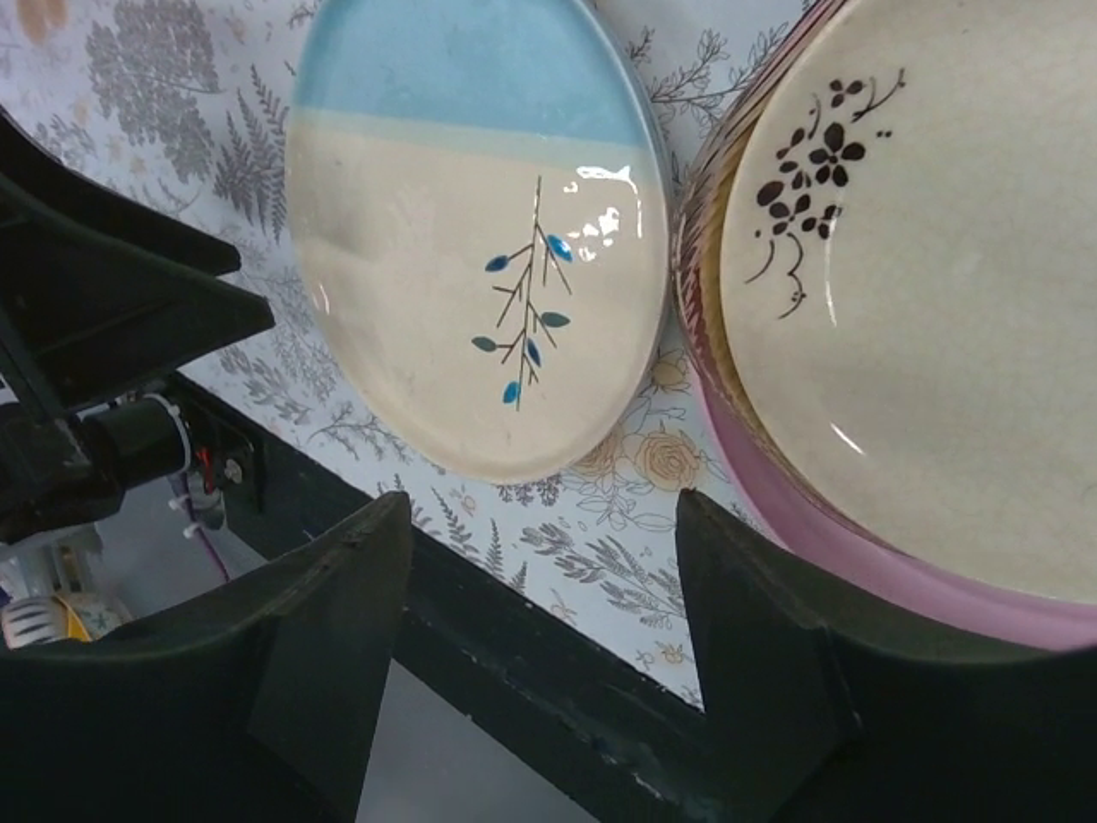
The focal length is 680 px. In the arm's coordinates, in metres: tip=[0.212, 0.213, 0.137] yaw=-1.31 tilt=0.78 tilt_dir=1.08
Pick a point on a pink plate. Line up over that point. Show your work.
Pink plate: pixel (965, 604)
Spot straight below the gripper: (704, 399)
Offset right in the image ≈ 0.081 m
Offset up in the image ≈ -0.048 m
Image right, in the arm's axes = (cos(yaw), sin(yaw)) = (cos(-1.31), sin(-1.31)) = (0.258, -0.966)
Image up, in the arm's axes = (-sin(yaw), cos(yaw)) = (0.966, 0.258)
Move = offset right × image right + offset up × image up = 0.081 × (0.258, -0.966) + (-0.048) × (0.966, 0.258) = (-0.025, -0.091) m
New position = tip + move = (0.212, 0.213) + (-0.025, -0.091) = (0.187, 0.122) m
Distance to move = √((-0.025)² + (-0.091)²) = 0.094 m
Lined up already (within 0.02 m)? 0.094 ≥ 0.02, so no
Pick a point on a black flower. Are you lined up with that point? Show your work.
Black flower: pixel (835, 153)
Spot straight below the gripper: (704, 399)
Offset right in the image ≈ 0.031 m
Offset up in the image ≈ 0.073 m
Image right, in the arm's axes = (cos(yaw), sin(yaw)) = (cos(-1.31), sin(-1.31)) = (0.258, -0.966)
Image up, in the arm's axes = (-sin(yaw), cos(yaw)) = (0.966, 0.258)
Move = offset right × image right + offset up × image up = 0.031 × (0.258, -0.966) + 0.073 × (0.966, 0.258) = (0.079, -0.011) m
New position = tip + move = (0.212, 0.213) + (0.079, -0.011) = (0.291, 0.202) m
Distance to move = √(0.079² + (-0.011)²) = 0.080 m
Lined up (within 0.02 m)? 0.080 ≥ 0.02, so no
